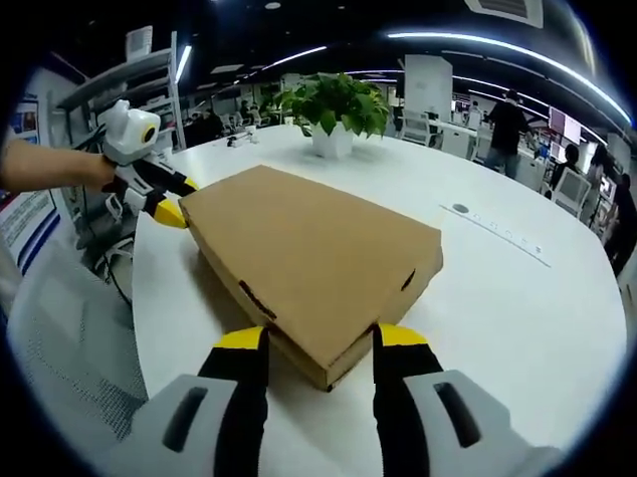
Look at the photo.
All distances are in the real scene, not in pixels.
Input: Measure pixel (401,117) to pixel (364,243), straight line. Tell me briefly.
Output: The distance of pixel (401,117) from pixel (364,243) is about 365.7 centimeters.
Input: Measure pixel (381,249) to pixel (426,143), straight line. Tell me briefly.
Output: The distance of pixel (381,249) from pixel (426,143) is about 328.2 centimeters.
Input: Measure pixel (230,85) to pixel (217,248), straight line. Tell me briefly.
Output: The distance of pixel (230,85) from pixel (217,248) is about 722.3 centimeters.
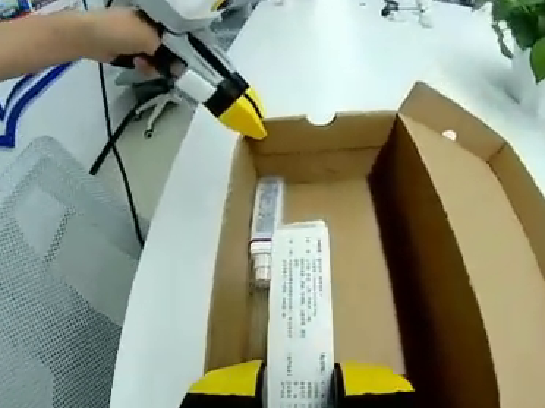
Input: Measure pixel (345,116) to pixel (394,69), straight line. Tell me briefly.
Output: The distance of pixel (345,116) from pixel (394,69) is about 37.3 centimeters.
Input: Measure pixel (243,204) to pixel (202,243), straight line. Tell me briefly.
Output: The distance of pixel (243,204) from pixel (202,243) is about 7.7 centimeters.
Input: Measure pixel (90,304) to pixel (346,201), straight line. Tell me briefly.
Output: The distance of pixel (90,304) from pixel (346,201) is about 29.2 centimeters.
